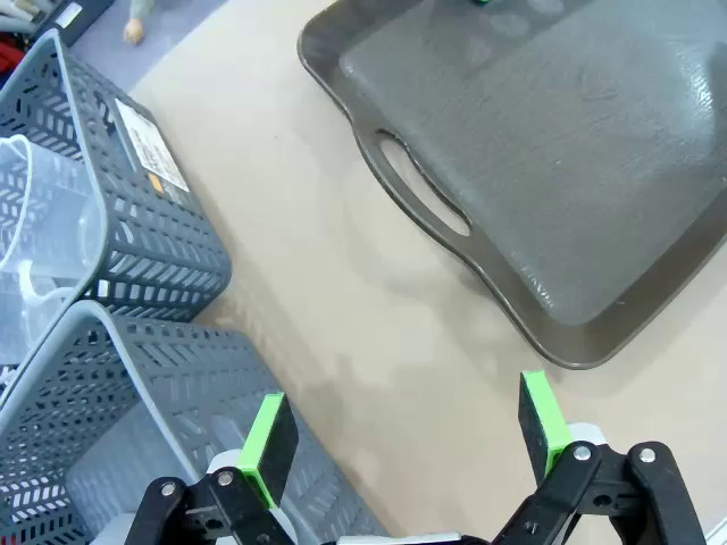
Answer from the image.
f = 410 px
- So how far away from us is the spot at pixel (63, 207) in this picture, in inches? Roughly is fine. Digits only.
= 8
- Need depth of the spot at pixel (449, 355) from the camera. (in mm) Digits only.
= 238
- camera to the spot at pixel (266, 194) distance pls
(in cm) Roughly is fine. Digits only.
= 28
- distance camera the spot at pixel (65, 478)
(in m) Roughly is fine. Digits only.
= 0.30
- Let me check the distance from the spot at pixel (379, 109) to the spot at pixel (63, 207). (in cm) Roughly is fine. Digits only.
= 22
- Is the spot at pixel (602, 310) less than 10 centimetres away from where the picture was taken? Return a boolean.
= false
